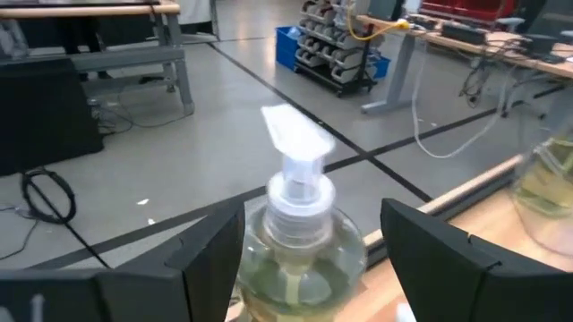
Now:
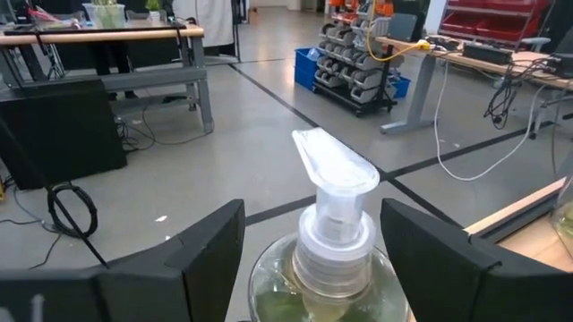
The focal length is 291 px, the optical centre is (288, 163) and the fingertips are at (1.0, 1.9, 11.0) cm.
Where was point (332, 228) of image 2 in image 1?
[296, 189]
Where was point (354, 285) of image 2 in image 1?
[317, 237]
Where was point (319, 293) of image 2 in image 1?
[287, 246]
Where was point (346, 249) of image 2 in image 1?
[308, 206]
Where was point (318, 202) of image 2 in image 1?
[284, 168]
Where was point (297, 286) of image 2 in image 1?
[270, 243]
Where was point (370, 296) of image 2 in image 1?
[331, 247]
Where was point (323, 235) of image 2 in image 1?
[289, 196]
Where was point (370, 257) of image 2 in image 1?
[331, 214]
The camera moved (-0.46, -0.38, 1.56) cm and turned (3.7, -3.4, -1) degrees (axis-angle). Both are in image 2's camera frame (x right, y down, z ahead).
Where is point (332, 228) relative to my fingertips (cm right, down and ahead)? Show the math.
In image 1: (296, 189)
Lens distortion: small
With the camera's turn undone = (296, 189) rotated by (-3.7, 3.4, 1) degrees = (313, 208)
Shift in y = 208 − 228 = -20 px
Pixels from centre = 208 − 163 = 45 px
Depth = (focal length × move down − pixels from centre × move ahead) ÷ shift = (291 × (-0.38) − 45 × 1.56) ÷ (-20) = (-110.58 − 70.2) ÷ (-20) = -180.78 ÷ (-20) = 9.0 cm
Right of the camera = (x − centre x) × depth ÷ focal length = (332 − 288) × 9.0 ÷ 291 = 1.4 cm
Down from the camera = (y − centre y) × depth ÷ focal length = (228 − 163) × 9.0 ÷ 291 = 2.0 cm
Offset = (right, down, depth) − fingertips = (1.4, 2.0, 9.0) − (1.0, 1.9, 11.0) = (0.4, 0.1, -2.0) cm
If I closed now, would that point be between the fingertips? yes
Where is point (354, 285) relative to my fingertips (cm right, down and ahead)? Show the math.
In image 1: (317, 237)
Lens distortion: small
With the camera's turn undone = (317, 237) rotated by (-3.7, 3.4, 1) degrees = (334, 259)
Shift in y = 259 − 285 = -26 px
Pixels from centre = 259 − 163 = 96 px
Depth = (focal length × move down − pixels from centre × move ahead) ÷ shift = (291 × (-0.38) − 96 × 1.56) ÷ (-26) = (-110.58 − 149.76) ÷ (-26) = -260.34 ÷ (-26) = 10.0 cm
Right of the camera = (x − centre x) × depth ÷ focal length = (354 − 288) × 10.0 ÷ 291 = 2.3 cm
Down from the camera = (y − centre y) × depth ÷ focal length = (285 − 163) × 10.0 ÷ 291 = 4.2 cm
Offset = (right, down, depth) − fingertips = (2.3, 4.2, 10.0) − (1.0, 1.9, 11.0) = (1.3, 2.3, -1.0) cm
If I closed now, would that point be between the fingertips? no
